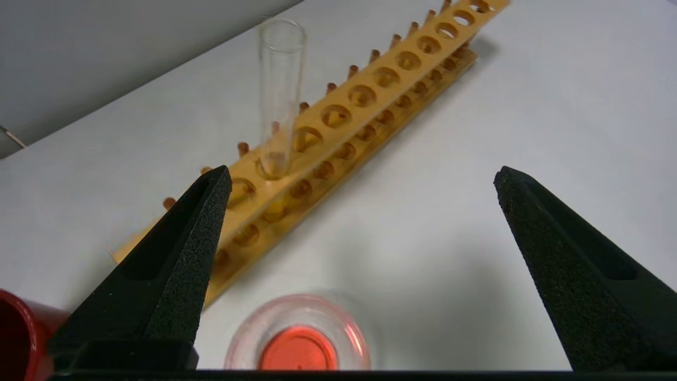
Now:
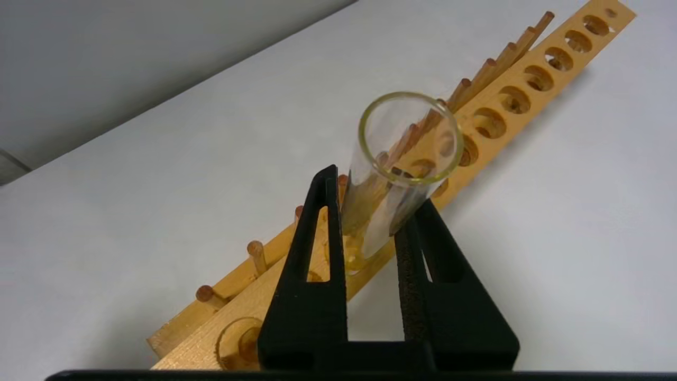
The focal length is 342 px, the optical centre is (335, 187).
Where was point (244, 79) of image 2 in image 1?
[205, 68]
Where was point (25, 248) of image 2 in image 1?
[26, 204]
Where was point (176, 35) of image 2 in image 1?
[144, 31]
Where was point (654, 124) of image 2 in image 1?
[549, 88]
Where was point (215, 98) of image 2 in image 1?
[180, 84]
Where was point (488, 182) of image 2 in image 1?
[409, 137]
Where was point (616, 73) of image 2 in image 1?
[520, 50]
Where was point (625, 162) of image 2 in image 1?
[524, 118]
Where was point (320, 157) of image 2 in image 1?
hidden
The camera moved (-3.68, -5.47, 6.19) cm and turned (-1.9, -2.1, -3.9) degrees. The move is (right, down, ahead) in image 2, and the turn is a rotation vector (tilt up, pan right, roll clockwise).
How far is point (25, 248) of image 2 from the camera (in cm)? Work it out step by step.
In image 1: (26, 204)
Lens distortion: small
With the camera's turn undone = (26, 204) rotated by (1.9, 2.1, 3.9) degrees = (48, 172)
Parallax in y = 172 - 248 = -76 px
Pixels from centre = 172 - 187 = -15 px
Depth = (focal length × move down - pixels from centre × move ahead) / parallax = (342 × (-5.47) - (-15) × 6.19) / (-76) = (-1870.74 - (-92.85)) / (-76) = -1777.89 / (-76) = 23.4 cm
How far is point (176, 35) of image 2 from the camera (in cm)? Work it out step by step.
In image 1: (144, 31)
Lens distortion: small
With the camera's turn undone = (144, 31) rotated by (1.9, 2.1, 3.9) degrees = (168, 8)
Parallax in y = 8 - 35 = -27 px
Pixels from centre = 8 - 187 = -179 px
Depth = (focal length × move down - pixels from centre × move ahead) / parallax = (342 × (-5.47) - (-179) × 6.19) / (-27) = (-1870.74 - (-1108.01)) / (-27) = -762.73 / (-27) = 28.2 cm
